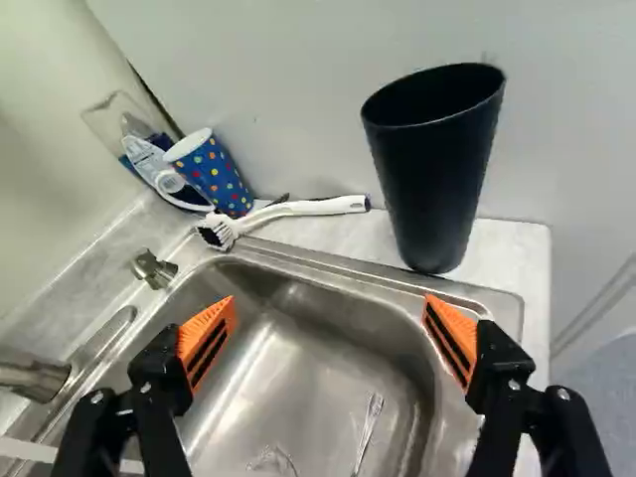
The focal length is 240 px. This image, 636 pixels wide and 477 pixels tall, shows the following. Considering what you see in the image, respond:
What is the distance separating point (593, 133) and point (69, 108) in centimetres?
64.4

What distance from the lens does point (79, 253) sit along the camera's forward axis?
0.38 m

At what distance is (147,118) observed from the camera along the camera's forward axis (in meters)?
0.41

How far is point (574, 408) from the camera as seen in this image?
0.09 m

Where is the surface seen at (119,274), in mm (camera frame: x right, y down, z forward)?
(-377, 49, 426)

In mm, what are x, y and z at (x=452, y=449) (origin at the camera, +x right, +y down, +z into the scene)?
(90, 146, 168)

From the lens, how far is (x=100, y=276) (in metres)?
0.41

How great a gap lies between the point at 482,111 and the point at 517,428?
151 millimetres

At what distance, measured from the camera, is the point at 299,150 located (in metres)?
0.34

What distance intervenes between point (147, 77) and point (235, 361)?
51.4cm

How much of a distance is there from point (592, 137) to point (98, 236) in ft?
2.11

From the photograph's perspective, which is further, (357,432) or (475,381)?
(357,432)

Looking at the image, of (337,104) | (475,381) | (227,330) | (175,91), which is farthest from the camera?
(175,91)

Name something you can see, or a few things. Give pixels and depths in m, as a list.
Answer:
- white brush (287,211): 0.391 m
- tall black cup (434,169): 0.156 m
- sink basin (297,370): 0.444 m
- dotted blue paper cup (211,171): 0.378 m

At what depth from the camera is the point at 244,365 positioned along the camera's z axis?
0.47 meters

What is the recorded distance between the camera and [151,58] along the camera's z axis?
0.33 m

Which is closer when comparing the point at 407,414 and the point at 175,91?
the point at 407,414

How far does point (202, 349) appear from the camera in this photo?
5.29 inches
